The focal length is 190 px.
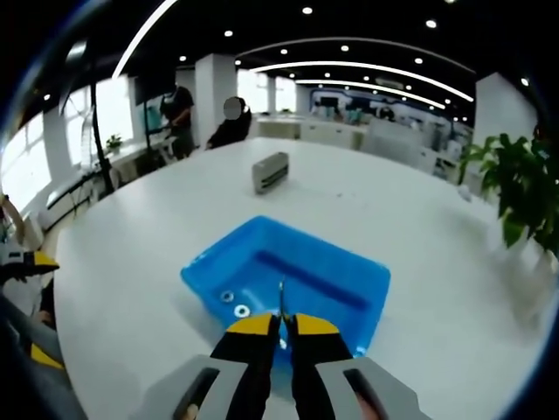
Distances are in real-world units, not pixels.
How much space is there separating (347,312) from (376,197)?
1.063ft

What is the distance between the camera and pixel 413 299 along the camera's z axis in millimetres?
179

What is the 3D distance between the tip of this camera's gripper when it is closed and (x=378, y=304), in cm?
8.0

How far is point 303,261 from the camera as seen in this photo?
21.5 centimetres

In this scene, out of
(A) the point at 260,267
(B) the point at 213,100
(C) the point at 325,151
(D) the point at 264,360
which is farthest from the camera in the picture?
(B) the point at 213,100

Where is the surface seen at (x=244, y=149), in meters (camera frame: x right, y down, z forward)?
(-0.174, -0.333, 0.787)

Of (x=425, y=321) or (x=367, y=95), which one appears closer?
(x=425, y=321)

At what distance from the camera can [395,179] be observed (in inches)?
20.64

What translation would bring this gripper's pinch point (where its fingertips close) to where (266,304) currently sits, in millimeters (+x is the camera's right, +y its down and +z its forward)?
(-21, 26, 60)

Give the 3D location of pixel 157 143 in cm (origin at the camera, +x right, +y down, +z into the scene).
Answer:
(-139.0, -88.4, 158.5)

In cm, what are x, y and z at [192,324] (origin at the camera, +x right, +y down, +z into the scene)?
(-9.6, 10.9, 16.0)

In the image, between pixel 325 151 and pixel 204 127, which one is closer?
pixel 325 151

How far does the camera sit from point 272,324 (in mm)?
88

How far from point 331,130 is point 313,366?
8.723 ft

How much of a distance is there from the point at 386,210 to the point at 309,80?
240.06 inches

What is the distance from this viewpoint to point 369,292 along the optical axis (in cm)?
17.6

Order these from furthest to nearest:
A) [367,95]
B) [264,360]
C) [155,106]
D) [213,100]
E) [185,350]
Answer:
[367,95], [213,100], [155,106], [185,350], [264,360]

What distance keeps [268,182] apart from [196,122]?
420.7 centimetres

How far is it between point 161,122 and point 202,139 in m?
2.68

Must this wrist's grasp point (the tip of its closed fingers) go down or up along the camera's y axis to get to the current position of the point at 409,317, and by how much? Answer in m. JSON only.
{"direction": "down", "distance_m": 0.051}

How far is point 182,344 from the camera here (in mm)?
138

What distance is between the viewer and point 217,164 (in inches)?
23.52

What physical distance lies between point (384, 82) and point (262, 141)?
5.09 m

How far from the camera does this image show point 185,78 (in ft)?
9.79

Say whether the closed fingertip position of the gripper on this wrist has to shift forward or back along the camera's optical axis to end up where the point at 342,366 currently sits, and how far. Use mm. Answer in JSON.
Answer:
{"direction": "back", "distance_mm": 74}

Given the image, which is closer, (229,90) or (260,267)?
(260,267)

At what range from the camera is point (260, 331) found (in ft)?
0.26
